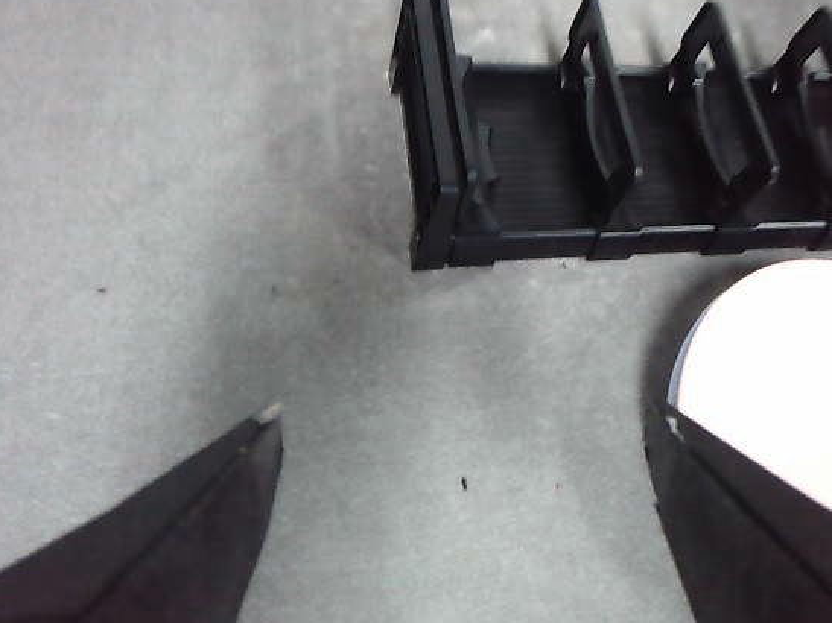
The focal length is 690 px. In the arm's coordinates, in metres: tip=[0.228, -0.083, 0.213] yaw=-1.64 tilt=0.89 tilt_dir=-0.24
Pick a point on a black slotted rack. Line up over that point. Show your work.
Black slotted rack: at (581, 155)
Spot straight below the gripper: (377, 553)
Gap right in the image ≈ 0.097 m
Gap up in the image ≈ 0.200 m
Image right, in the arm's axes = (cos(yaw), sin(yaw)) = (cos(-1.64), sin(-1.64)) = (-0.069, -0.998)
Image up, in the arm's axes = (-sin(yaw), cos(yaw)) = (0.998, -0.069)
Move = gap right × image right + gap up × image up = 0.097 × (-0.069, -0.998) + 0.200 × (0.998, -0.069) = (0.193, -0.111) m
Target = tip + move = (0.228, -0.083) + (0.193, -0.111) = (0.421, -0.194) m
Length of the move = √(0.193² + (-0.111)²) = 0.223 m
Lined up to begin with (within 0.02 m)? 0.223 ≥ 0.02, so no
